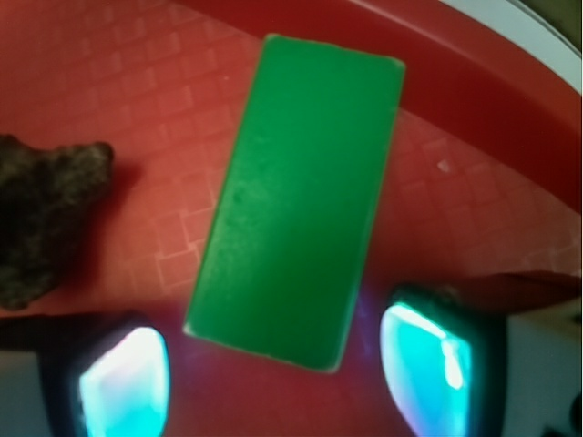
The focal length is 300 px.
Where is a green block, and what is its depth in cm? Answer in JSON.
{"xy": [280, 273], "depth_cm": 5.4}
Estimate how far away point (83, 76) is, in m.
0.077
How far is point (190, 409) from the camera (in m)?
0.067
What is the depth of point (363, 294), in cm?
6.9
